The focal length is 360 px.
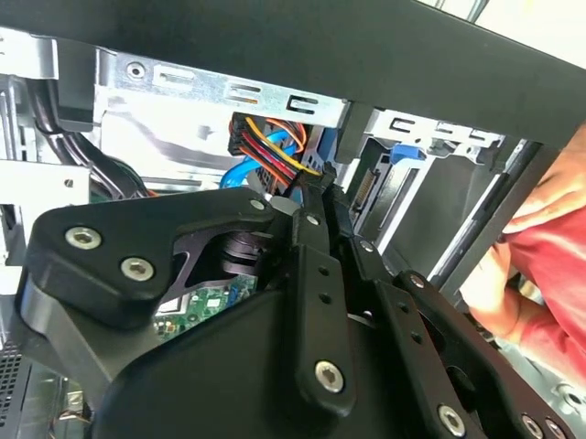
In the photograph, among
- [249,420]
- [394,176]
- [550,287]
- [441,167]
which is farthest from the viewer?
[550,287]

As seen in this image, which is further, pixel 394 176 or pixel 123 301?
pixel 394 176

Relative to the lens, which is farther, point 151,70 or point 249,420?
point 151,70

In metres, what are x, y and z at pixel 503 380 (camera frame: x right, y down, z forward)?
(0.052, 0.040, 0.088)

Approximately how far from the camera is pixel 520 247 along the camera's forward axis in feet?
2.079

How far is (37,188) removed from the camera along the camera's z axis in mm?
122

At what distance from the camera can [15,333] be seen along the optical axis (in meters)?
0.077

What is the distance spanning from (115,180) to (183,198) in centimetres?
8.9

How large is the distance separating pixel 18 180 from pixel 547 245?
715 mm

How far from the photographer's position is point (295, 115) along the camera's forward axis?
0.432 feet

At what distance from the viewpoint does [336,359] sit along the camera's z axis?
0.069 metres

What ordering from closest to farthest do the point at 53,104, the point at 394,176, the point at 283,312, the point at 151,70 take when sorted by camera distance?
the point at 283,312, the point at 151,70, the point at 53,104, the point at 394,176

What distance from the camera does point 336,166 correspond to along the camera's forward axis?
0.196 meters

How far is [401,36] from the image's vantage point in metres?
0.122

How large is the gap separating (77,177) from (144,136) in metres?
0.176

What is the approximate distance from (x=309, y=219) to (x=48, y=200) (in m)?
0.092

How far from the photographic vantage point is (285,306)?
8.6cm

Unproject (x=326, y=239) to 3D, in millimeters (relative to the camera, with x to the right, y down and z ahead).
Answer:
(12, 7, 122)

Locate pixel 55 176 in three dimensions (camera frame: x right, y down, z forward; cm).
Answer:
(-8.0, -1.4, 12.2)

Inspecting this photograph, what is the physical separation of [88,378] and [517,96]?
18.3cm

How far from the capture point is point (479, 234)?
211 millimetres

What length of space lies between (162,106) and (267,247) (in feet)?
0.683

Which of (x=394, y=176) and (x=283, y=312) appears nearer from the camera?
(x=283, y=312)
